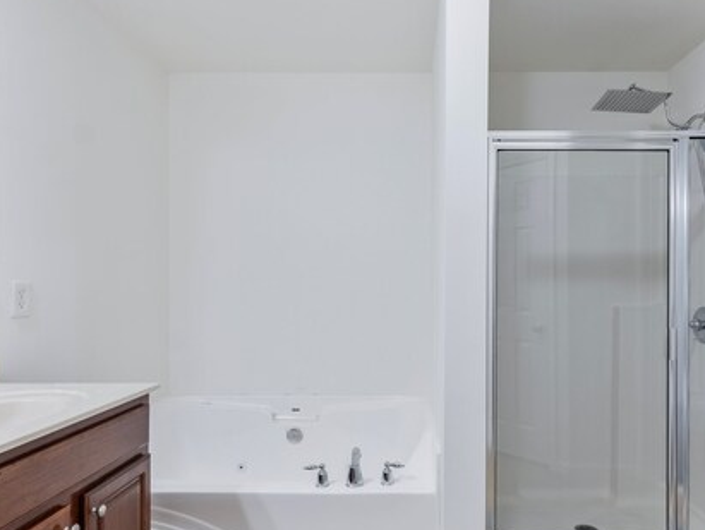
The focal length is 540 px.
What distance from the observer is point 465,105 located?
6.36 feet

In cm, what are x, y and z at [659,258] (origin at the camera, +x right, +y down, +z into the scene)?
(135, -3, 226)

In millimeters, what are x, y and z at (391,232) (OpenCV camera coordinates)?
(242, -187, 3175)

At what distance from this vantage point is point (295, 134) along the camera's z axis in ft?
10.7

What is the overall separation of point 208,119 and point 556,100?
2079 mm

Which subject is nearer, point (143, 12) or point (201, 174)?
point (143, 12)

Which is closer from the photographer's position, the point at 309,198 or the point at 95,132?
the point at 95,132

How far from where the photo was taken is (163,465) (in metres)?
2.97

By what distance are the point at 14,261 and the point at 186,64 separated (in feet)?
5.31

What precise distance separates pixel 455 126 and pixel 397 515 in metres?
1.47

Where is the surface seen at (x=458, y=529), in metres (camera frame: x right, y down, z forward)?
(0.39, 0.95, 1.89)

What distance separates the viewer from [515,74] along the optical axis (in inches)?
127

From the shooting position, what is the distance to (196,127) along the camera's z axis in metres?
3.32

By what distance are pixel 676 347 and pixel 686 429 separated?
36 centimetres

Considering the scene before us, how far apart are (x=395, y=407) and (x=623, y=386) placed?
121 centimetres

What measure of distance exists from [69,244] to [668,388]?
260 cm

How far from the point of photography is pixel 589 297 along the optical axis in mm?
2374

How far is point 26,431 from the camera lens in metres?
1.24

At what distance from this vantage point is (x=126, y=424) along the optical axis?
5.43ft

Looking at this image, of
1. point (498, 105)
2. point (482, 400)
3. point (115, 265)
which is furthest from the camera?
point (498, 105)

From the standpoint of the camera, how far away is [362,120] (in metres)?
3.21

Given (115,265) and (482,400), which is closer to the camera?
(482,400)

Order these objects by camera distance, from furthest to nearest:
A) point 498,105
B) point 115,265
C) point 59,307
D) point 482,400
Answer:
1. point 498,105
2. point 115,265
3. point 59,307
4. point 482,400
